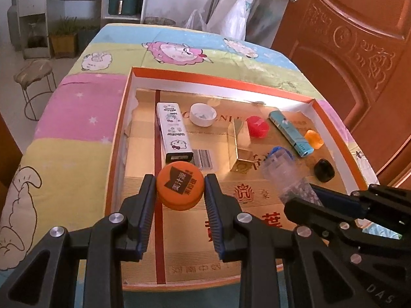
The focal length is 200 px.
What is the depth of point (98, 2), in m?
1.366
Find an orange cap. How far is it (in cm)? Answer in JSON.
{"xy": [180, 186], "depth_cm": 11.5}
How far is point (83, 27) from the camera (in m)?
1.432
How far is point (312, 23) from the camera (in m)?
0.643
